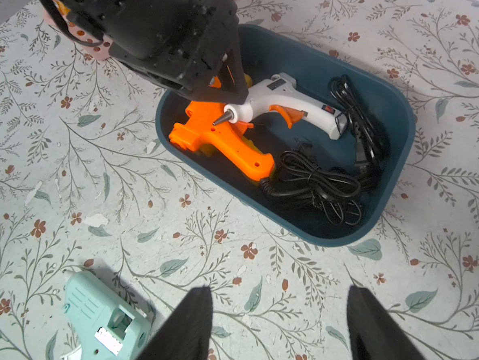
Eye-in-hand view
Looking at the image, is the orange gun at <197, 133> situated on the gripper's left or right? Left!
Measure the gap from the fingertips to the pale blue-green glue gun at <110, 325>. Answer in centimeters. approx 25.0 centimeters
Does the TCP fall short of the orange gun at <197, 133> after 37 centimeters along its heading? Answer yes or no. No.
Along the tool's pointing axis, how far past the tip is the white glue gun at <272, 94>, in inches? 9.7 inches or so.
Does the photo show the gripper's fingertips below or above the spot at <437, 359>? In the photo, the gripper's fingertips are above the spot at <437, 359>.
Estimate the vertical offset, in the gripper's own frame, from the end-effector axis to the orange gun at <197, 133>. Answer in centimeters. It's 2.8 centimeters down.
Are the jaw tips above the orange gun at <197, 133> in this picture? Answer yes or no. No.
